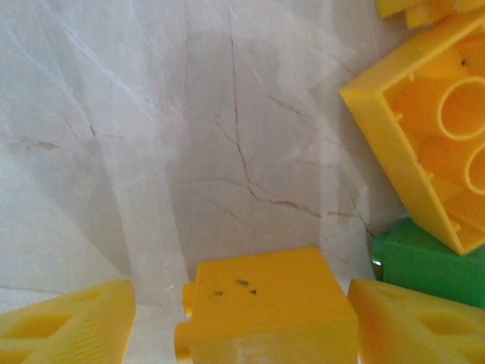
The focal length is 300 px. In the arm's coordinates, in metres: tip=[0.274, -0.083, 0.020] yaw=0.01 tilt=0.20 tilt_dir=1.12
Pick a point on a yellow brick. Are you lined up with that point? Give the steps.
Yellow brick: at (273, 307)
Spot straight below the gripper: (240, 295)
Offset right in the picture ≈ 0.006 m
Offset up in the picture ≈ 0.011 m, after correcting for the viewing angle (in raw pixels, the point is below the landing spot)
Picture right, in the arm's axes = (cos(yaw), sin(yaw)) = (cos(0.01), sin(0.01)) = (1.000, 0.010)
Picture up, in the arm's axes = (-sin(yaw), cos(yaw)) = (-0.010, 1.000)
Move = offset right * picture right + offset up * picture up = 0.006 * (1.000, 0.010) + 0.011 * (-0.010, 1.000) = (0.006, 0.011) m
Goal = tip + move = (0.274, -0.083) + (0.006, 0.011) = (0.280, -0.072) m
Length of the move = sqrt(0.006^2 + 0.011^2) = 0.013 m
Lined up (within 0.02 m)? 0.013 < 0.02, so yes
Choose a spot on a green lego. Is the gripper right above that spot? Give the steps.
Green lego: at (411, 259)
Spot straight below the gripper: (240, 295)
Offset right in the picture ≈ 0.045 m
Offset up in the picture ≈ 0.018 m
Picture right, in the arm's axes = (cos(yaw), sin(yaw)) = (cos(0.01), sin(0.01)) = (1.000, 0.010)
Picture up, in the arm's axes = (-sin(yaw), cos(yaw)) = (-0.010, 1.000)
Move = offset right * picture right + offset up * picture up = 0.045 * (1.000, 0.010) + 0.018 * (-0.010, 1.000) = (0.045, 0.018) m
Goal = tip + move = (0.274, -0.083) + (0.045, 0.018) = (0.319, -0.065) m
Length of the move = sqrt(0.045^2 + 0.018^2) = 0.048 m
Lined up (within 0.02 m)? 0.048 >= 0.02, so no
